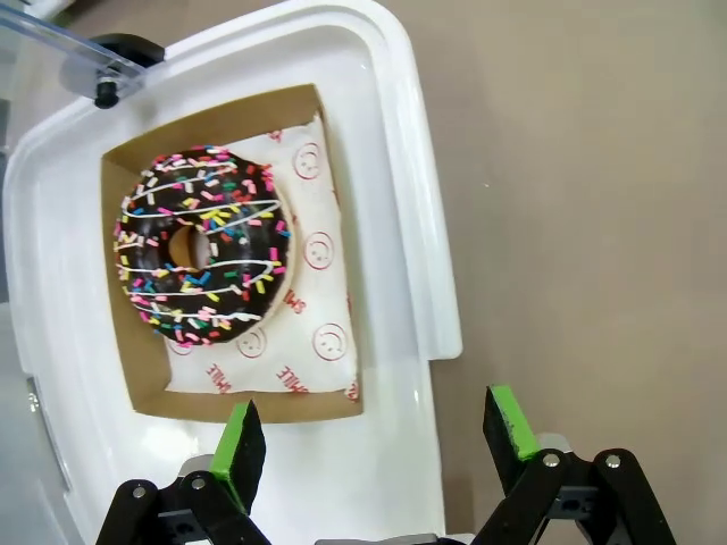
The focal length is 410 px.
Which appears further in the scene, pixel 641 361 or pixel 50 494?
pixel 50 494

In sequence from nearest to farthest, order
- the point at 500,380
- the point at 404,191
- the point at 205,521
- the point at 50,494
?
the point at 205,521 < the point at 404,191 < the point at 500,380 < the point at 50,494

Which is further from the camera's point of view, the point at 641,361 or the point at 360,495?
the point at 360,495

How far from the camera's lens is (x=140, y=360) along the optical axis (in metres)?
0.197

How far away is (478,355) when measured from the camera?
0.191 meters

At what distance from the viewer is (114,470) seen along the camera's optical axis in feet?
0.791

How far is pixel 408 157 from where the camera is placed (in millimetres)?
167

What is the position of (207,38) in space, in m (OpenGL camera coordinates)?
(-0.081, 0.124, -0.177)

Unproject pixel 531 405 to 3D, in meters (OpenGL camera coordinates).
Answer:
(0.084, -0.064, -0.187)

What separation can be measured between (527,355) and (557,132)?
4.34 inches

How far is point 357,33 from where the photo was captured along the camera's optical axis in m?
0.167

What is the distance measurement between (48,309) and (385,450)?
0.848 feet

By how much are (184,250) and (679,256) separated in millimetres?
254

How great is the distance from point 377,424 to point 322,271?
0.080 meters

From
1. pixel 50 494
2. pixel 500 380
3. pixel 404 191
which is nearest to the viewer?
pixel 404 191

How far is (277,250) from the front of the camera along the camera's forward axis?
0.170 m

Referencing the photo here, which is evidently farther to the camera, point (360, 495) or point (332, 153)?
point (360, 495)

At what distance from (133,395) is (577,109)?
272 mm

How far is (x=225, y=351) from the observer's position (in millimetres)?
211

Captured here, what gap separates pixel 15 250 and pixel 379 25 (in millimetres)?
296

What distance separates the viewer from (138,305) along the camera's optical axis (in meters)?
0.179

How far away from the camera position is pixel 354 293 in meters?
0.187

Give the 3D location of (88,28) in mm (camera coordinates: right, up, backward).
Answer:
(-215, 195, -227)
